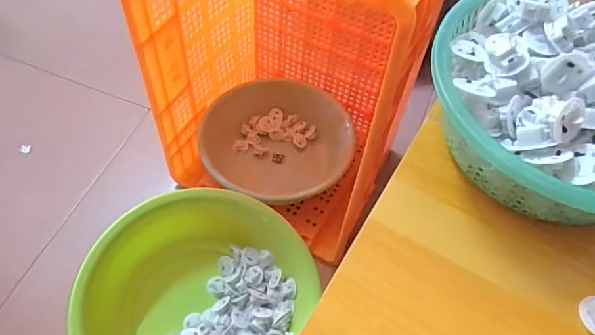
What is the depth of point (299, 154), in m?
0.897
